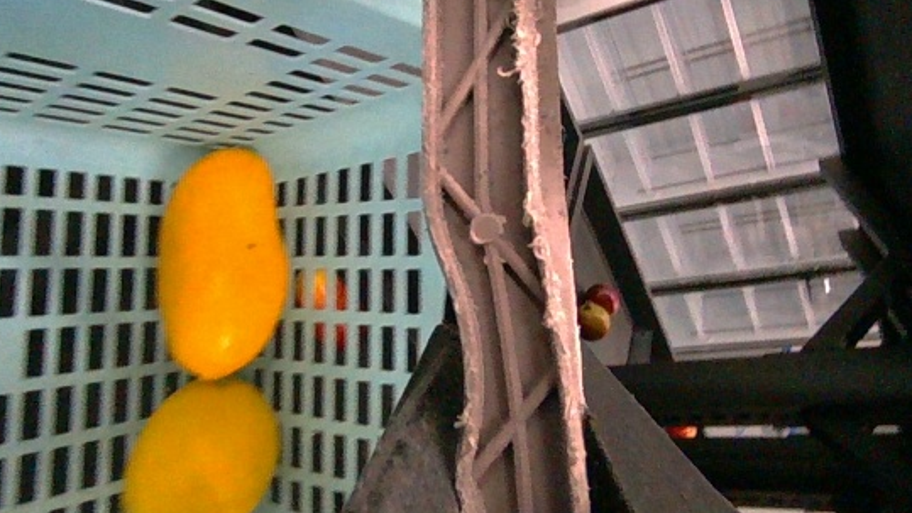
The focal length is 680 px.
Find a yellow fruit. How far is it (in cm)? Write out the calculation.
Pixel: (207, 451)
Opposite edges: (147, 420), (250, 512)
Size in the image = √((250 - 147)² + (512 - 420)²) = 138 px
Physical size ≈ 6.9 cm
Depth = focal length · physical size / size in the image = 680 · 6.9 / 138 = 34.0 cm
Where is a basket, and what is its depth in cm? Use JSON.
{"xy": [120, 4], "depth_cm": 21.6}
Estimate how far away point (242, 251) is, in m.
0.344
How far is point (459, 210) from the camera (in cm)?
7.9
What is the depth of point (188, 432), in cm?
33.2
